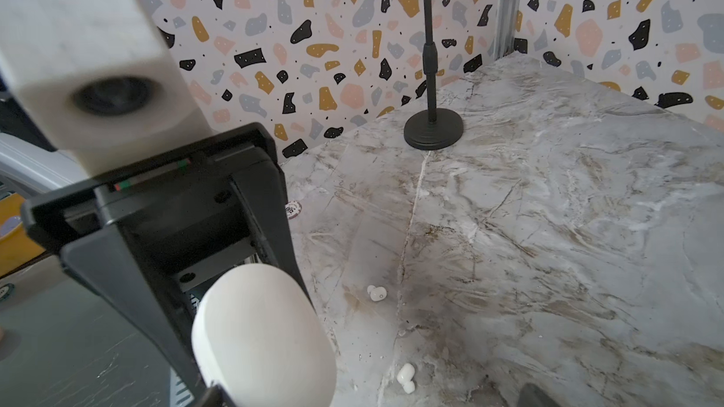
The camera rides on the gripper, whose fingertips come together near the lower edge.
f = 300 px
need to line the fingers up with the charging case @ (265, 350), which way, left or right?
Left.
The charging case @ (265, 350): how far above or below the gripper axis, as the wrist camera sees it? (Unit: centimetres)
Up by 0.3 centimetres.
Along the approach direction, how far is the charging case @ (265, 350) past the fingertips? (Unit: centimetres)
Around 1.6 centimetres.
